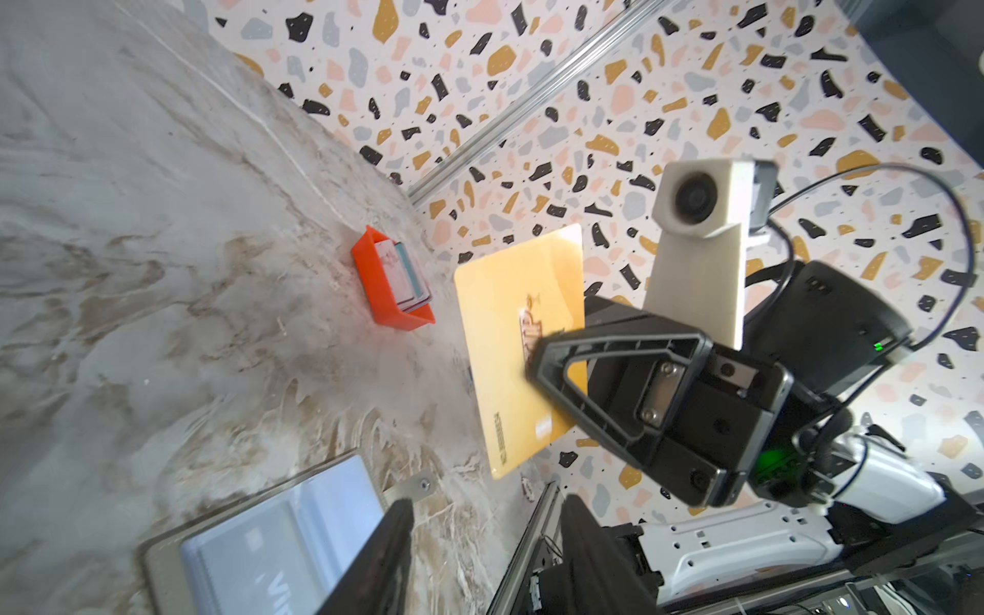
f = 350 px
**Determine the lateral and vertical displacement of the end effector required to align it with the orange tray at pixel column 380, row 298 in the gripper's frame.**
left 12.8 cm and down 8.2 cm

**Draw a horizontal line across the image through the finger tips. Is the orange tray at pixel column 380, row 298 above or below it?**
above

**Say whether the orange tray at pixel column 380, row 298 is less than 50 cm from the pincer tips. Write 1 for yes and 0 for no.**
1

